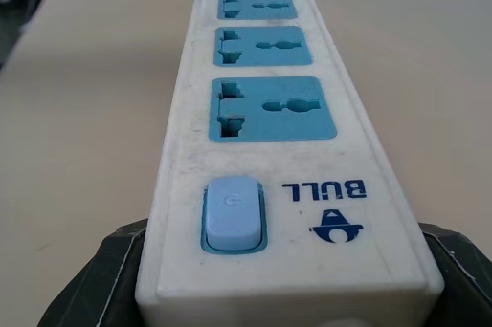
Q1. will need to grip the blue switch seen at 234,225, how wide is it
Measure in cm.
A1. Around 1.1 cm, I'd say.

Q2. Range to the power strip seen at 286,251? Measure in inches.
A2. I'd estimate 2.7 in.

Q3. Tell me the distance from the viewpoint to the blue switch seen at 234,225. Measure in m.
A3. It's 0.069 m away.

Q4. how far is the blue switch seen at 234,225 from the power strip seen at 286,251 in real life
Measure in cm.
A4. Roughly 1.1 cm in a straight line.

